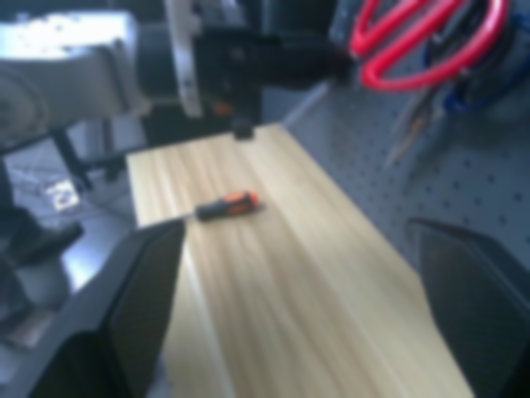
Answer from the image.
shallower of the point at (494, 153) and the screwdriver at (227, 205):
point at (494, 153)
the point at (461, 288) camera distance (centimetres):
7.7
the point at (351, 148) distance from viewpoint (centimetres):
45.1
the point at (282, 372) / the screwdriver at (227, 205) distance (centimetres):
21.8
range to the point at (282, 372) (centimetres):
30.6
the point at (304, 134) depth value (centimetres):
57.7
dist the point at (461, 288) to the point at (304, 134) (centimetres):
51.8
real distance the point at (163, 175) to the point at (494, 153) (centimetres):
43.5
